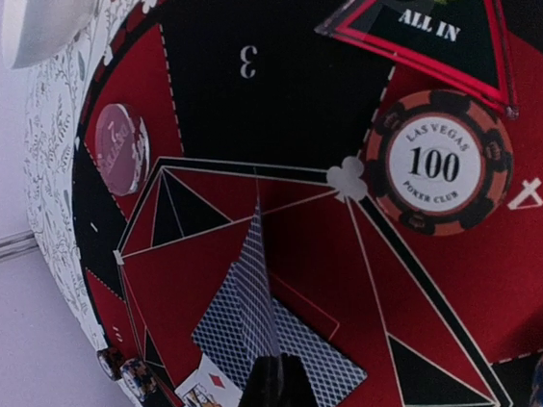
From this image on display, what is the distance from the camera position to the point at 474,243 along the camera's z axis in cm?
9.1

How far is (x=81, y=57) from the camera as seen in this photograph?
0.746 feet

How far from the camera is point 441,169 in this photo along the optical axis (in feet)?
0.257

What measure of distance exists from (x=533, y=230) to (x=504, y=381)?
0.061 meters

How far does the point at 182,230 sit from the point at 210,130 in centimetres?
6.2

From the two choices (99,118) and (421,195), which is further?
(99,118)

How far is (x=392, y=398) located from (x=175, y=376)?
18.7 centimetres

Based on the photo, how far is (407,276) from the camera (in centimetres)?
10.8

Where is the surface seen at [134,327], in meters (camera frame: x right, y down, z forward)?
(-0.123, 0.111, 0.263)

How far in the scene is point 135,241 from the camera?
0.717 feet

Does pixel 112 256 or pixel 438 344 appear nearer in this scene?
pixel 438 344

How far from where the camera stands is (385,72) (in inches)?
3.81

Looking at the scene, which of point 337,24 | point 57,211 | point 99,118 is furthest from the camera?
point 57,211

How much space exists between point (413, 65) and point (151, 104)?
14.3 centimetres

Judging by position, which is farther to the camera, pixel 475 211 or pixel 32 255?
pixel 32 255

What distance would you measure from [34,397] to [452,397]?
52.7 centimetres

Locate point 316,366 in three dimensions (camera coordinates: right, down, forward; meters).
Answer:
(0.021, 0.076, 0.140)

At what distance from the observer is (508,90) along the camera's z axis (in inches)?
2.84

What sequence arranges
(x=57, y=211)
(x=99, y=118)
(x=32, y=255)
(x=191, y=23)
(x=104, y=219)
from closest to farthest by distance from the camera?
(x=191, y=23), (x=99, y=118), (x=104, y=219), (x=57, y=211), (x=32, y=255)

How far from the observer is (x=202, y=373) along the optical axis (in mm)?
202

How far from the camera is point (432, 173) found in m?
0.080

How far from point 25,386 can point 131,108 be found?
464mm

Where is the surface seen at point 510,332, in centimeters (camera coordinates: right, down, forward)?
(8.3, 4.5, 8.7)
